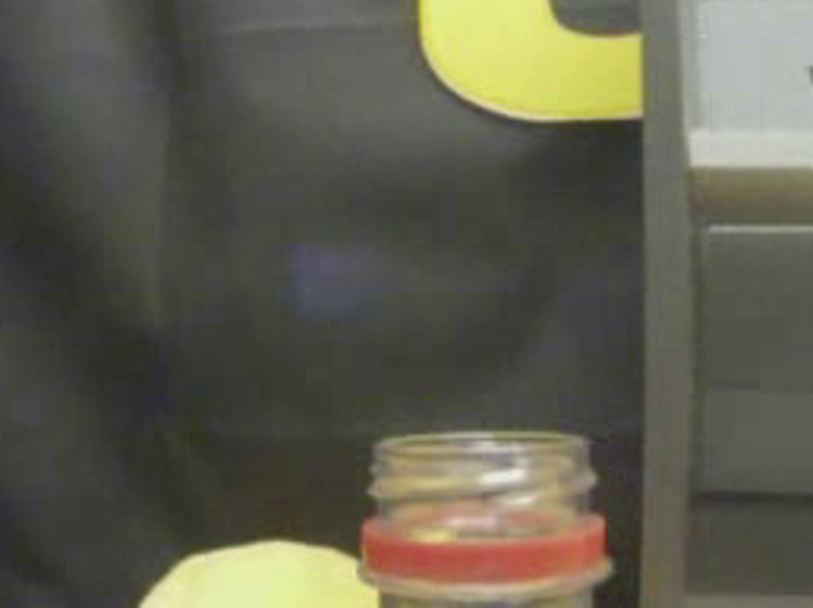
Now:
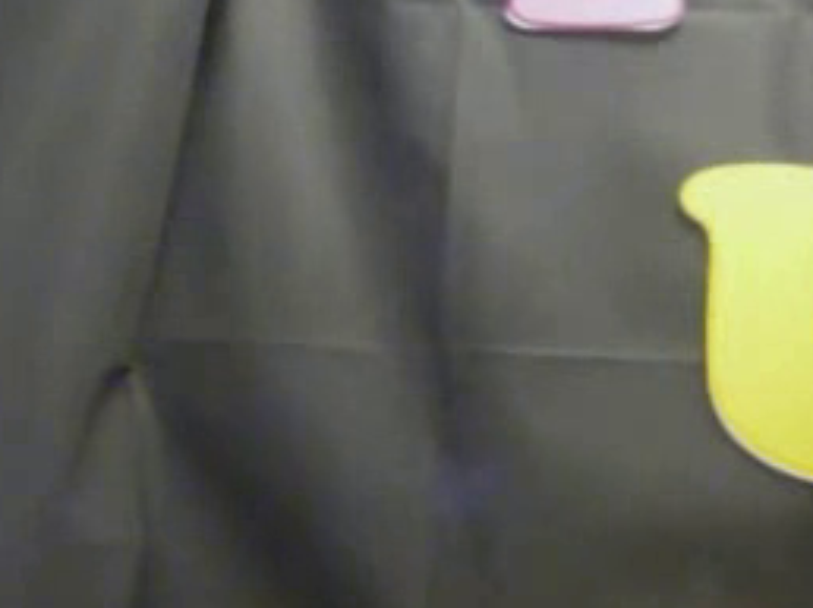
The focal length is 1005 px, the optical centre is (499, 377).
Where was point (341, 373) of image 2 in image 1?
[87, 81]
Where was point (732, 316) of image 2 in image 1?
out of view
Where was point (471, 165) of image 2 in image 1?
out of view
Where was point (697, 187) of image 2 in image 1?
out of view
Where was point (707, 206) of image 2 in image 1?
out of view
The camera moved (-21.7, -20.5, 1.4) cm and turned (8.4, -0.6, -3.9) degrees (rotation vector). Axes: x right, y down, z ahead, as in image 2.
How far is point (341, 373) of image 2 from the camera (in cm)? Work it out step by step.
In image 1: (87, 81)
Lens distortion: too large to triangulate
Estimated depth ≈ 86.5 cm
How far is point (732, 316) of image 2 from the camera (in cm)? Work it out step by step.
In image 1: out of view, so can't triangulate
Estimated depth ≈ 81.1 cm
